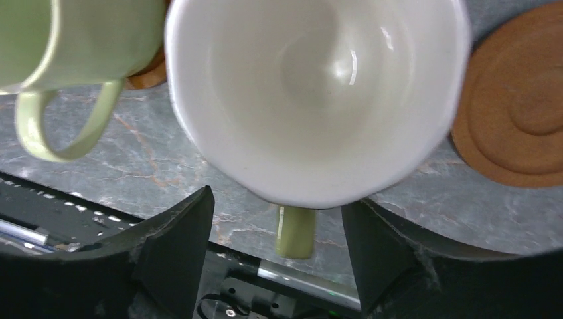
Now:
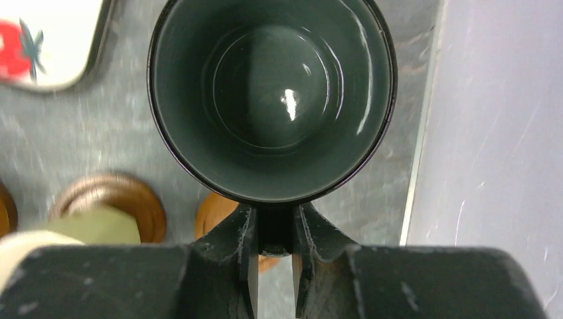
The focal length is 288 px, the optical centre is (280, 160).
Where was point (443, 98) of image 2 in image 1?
out of view
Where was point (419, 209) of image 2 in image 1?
out of view
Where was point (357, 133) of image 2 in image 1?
moved
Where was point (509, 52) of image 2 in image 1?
out of view
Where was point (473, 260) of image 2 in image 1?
on the gripper
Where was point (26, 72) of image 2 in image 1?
out of view
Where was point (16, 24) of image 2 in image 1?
out of view
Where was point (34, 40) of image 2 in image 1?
out of view
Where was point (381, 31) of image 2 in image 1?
moved
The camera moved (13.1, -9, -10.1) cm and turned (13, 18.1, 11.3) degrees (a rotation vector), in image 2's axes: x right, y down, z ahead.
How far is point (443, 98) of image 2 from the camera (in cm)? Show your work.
Same point in image 1: out of view, so can't triangulate
Depth ≈ 36.0 cm
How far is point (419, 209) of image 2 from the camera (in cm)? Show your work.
Same point in image 1: out of view, so can't triangulate
Depth ≈ 36.8 cm
